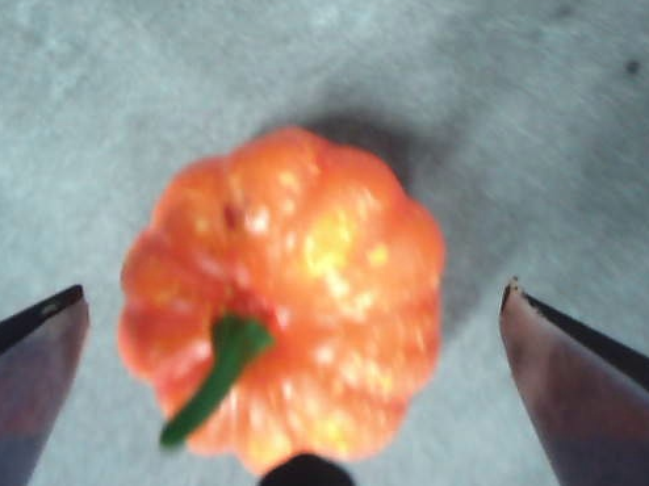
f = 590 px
How far should the jaws open to grab the pumpkin near (284, 294) (meters)? Tell me briefly.

Roughly 0.074 metres.

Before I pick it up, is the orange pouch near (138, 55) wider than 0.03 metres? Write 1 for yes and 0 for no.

I can't answer that: there isn't an orange pouch in the photo.

